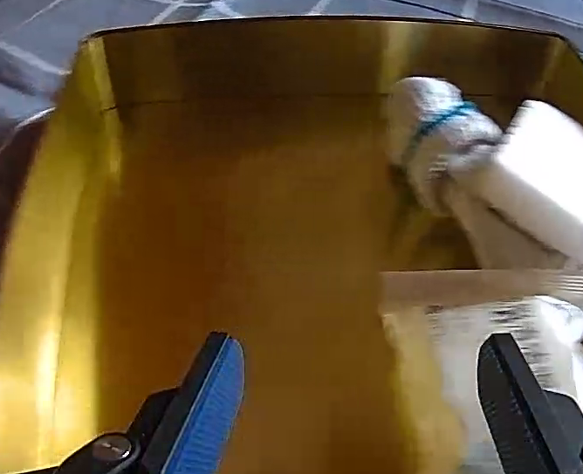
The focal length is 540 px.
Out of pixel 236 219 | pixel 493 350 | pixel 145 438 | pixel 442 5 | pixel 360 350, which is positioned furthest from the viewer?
pixel 442 5

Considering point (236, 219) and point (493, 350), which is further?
point (236, 219)

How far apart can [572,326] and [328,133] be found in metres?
0.17

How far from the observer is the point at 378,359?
213 millimetres

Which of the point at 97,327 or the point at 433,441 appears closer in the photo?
the point at 433,441

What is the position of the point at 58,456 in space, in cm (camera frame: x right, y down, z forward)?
(-9.1, 8.4, 18.1)

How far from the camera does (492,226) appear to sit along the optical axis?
20.9cm

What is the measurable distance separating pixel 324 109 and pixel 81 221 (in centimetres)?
14.6

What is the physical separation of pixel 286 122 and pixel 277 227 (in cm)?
7.2

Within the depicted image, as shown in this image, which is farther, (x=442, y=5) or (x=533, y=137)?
(x=442, y=5)

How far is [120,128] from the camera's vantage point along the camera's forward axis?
28.7 centimetres

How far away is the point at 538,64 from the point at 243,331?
231mm

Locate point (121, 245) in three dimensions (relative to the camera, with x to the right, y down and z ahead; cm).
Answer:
(-8.0, 0.5, 24.3)

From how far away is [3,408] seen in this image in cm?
15.4

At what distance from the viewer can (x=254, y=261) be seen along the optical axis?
24.0 centimetres

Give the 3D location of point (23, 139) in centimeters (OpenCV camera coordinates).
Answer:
(-15.7, -5.3, 27.9)

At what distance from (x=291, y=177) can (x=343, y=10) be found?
177 millimetres

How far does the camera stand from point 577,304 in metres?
0.18

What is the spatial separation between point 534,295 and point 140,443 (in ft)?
0.51

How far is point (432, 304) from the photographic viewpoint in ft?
0.64

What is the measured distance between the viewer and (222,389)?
0.11m

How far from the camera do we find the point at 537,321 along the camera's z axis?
0.17 meters

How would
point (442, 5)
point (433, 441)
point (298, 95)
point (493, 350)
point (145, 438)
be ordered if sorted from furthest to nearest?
point (442, 5), point (298, 95), point (433, 441), point (493, 350), point (145, 438)
